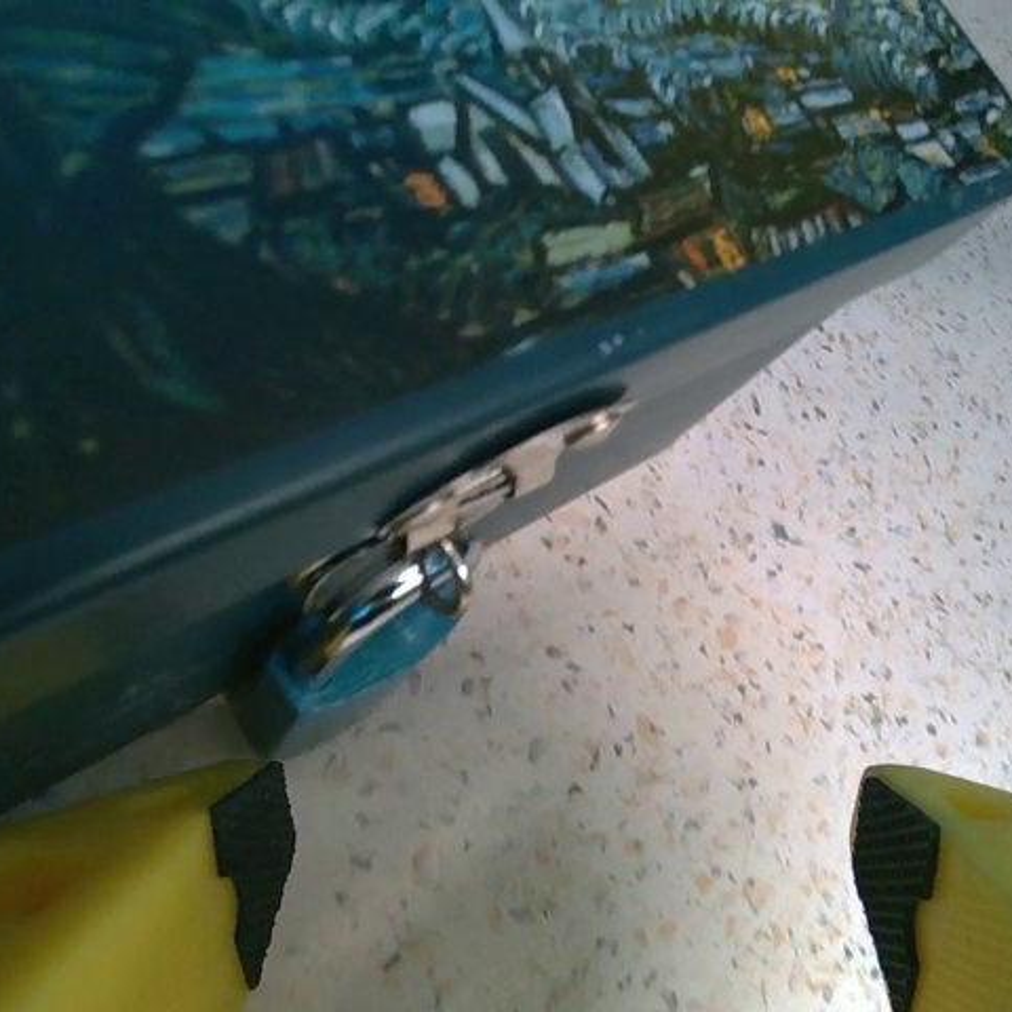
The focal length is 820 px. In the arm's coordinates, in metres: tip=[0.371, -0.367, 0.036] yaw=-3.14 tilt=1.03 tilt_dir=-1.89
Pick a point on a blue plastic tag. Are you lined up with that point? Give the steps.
Blue plastic tag: at (353, 671)
Going straight down, the gripper lands at: (487, 826)
Gap right in the image ≈ -0.027 m
Gap up in the image ≈ 0.010 m
Image right, in the arm's axes = (cos(yaw), sin(yaw)) = (cos(-3.14), sin(-3.14)) = (-1.000, -0.002)
Image up, in the arm's axes = (-sin(yaw), cos(yaw)) = (0.002, -1.000)
Move = gap right · image right + gap up · image up = -0.027 · (-1.000, -0.002) + 0.010 · (0.002, -1.000) = (0.027, -0.010) m
Target = tip + move = (0.371, -0.367) + (0.027, -0.010) = (0.398, -0.377) m
Length of the move = √(0.027² + (-0.010)²) = 0.029 m
Lined up (within 0.02 m)? 0.029 ≥ 0.02, so no
